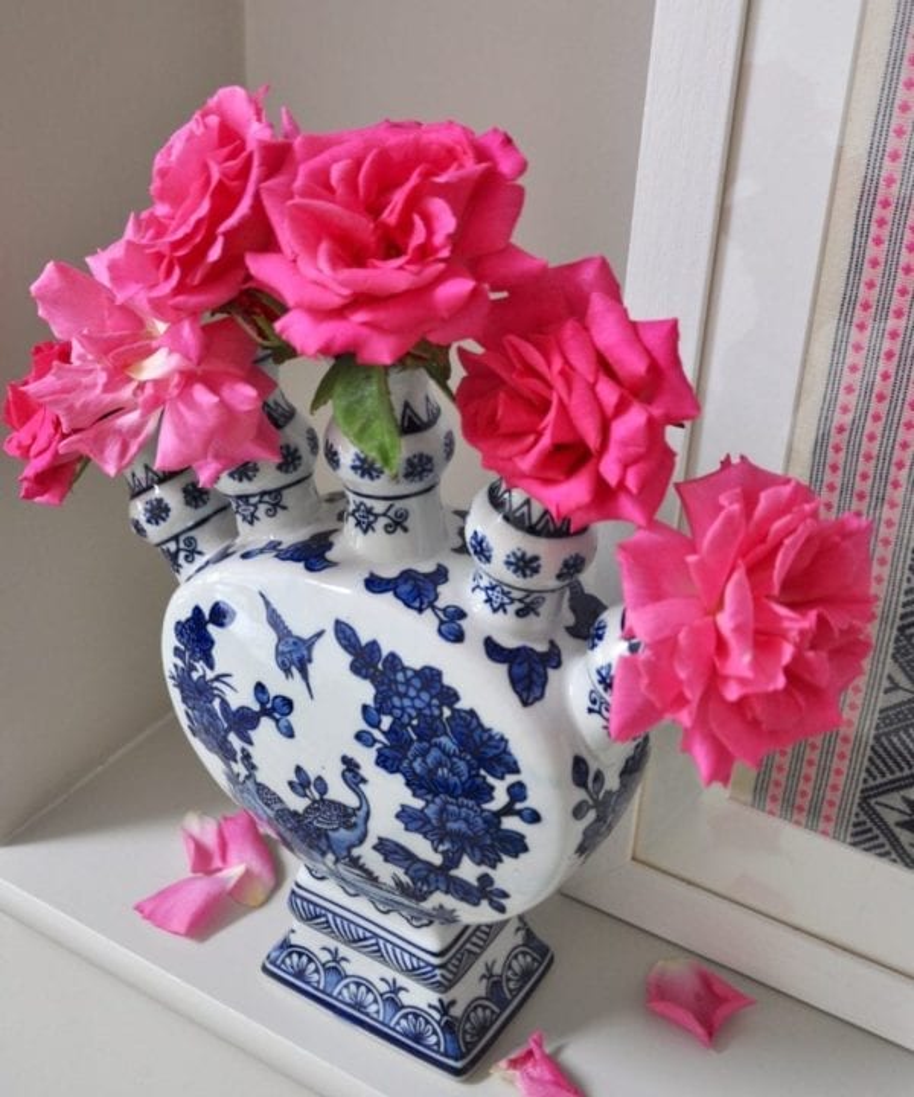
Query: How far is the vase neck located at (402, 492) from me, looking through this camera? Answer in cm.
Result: It's 59.9 centimeters away.
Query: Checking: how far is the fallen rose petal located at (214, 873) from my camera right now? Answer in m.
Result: 0.753 meters, roughly.
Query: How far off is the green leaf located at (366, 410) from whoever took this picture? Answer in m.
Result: Roughly 0.548 meters.
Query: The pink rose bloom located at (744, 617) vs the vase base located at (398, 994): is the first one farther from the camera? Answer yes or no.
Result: no
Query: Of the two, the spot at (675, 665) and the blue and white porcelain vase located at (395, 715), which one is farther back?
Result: The blue and white porcelain vase located at (395, 715) is more distant.
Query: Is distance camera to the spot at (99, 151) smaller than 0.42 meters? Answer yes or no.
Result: no
